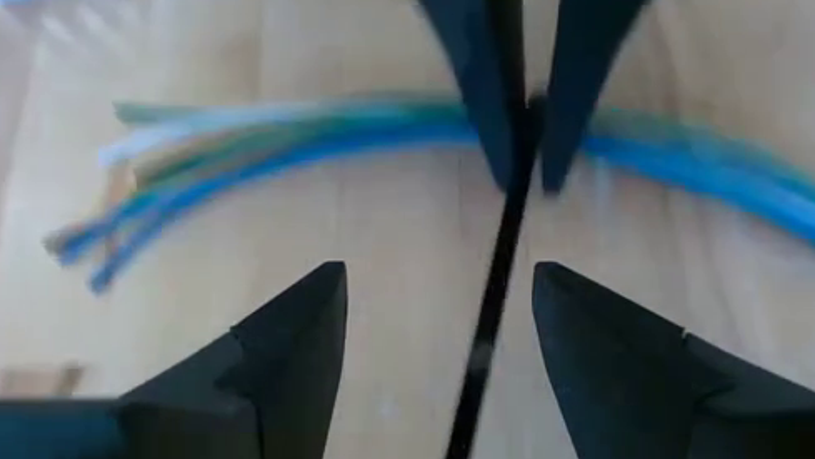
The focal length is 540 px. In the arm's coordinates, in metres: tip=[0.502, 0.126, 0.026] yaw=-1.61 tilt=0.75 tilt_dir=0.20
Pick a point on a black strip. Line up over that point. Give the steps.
Black strip: at (477, 366)
Going straight down, the gripper lands at: (462, 316)
Error right in the picture: about 0.004 m
Error up in the picture: about -0.013 m
Picture right, in the arm's axes = (cos(yaw), sin(yaw)) = (cos(-1.61), sin(-1.61)) = (-0.039, -0.999)
Picture up, in the arm's axes = (-sin(yaw), cos(yaw)) = (0.999, -0.039)
Move = error right * picture right + error up * picture up = 0.004 * (-0.039, -0.999) + (-0.013) * (0.999, -0.039) = (-0.013, -0.003) m
New position = tip + move = (0.502, 0.126) + (-0.013, -0.003) = (0.489, 0.123) m
Length of the move = sqrt((-0.013)^2 + (-0.003)^2) = 0.013 m
Lined up before moving (within 0.02 m)? 0.013 < 0.02, so yes
